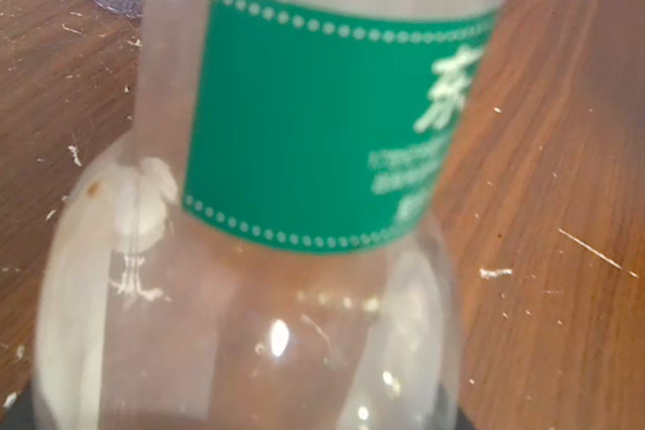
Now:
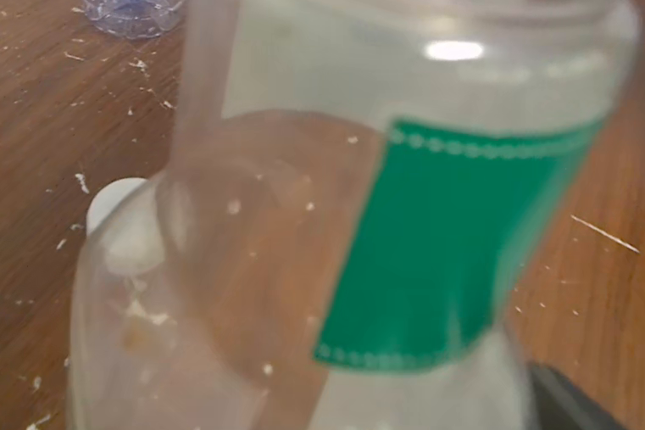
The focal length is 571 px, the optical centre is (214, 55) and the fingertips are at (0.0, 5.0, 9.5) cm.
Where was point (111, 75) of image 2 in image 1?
[108, 52]
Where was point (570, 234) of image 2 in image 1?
[556, 246]
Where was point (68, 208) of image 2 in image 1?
[59, 179]
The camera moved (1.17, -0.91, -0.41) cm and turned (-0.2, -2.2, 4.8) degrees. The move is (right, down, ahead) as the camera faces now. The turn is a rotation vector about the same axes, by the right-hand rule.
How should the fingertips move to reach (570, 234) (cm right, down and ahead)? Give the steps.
In image 1: (556, 246)
Lens distortion: small
With the camera's turn undone = (556, 246) rotated by (0.2, 2.2, -4.8) degrees = (601, 218)
Disparity in x = 601 - 570 = 31 px
Pixels from centre = 601 - 214 = 387 px
Depth = (focal length * move right - pixels from centre * move ahead) / disparity = (571 * 1.17 - 387 * (-0.41)) / 31 = (668.07 - (-158.67)) / 31 = 826.74 / 31 = 26.7 cm
Right of the camera ~ 16.7 cm
Down from the camera ~ 7.7 cm
Offset = (right, down, depth) - fingertips = (16.7, 7.7, 26.7) - (0.0, 5.0, 9.5) = (16.7, 2.7, 17.2) cm
Between the fingers? no
